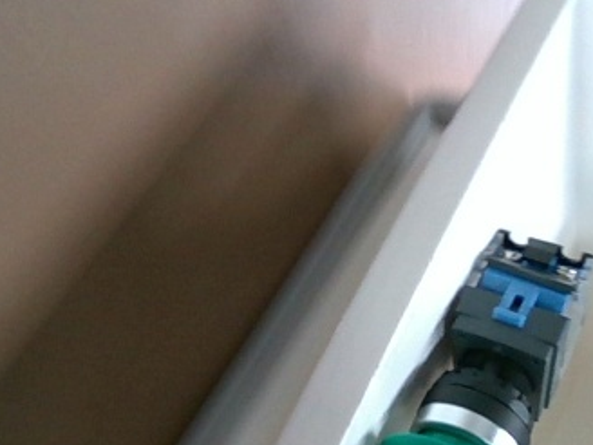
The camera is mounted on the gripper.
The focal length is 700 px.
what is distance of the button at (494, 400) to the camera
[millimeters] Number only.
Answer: 166
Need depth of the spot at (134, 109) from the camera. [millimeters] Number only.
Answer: 179
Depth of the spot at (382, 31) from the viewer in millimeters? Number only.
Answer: 265
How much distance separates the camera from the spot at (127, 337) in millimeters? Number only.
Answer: 205
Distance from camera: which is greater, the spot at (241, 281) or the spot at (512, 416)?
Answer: spot at (241, 281)
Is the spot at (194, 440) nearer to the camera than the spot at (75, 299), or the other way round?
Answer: spot at (75, 299)
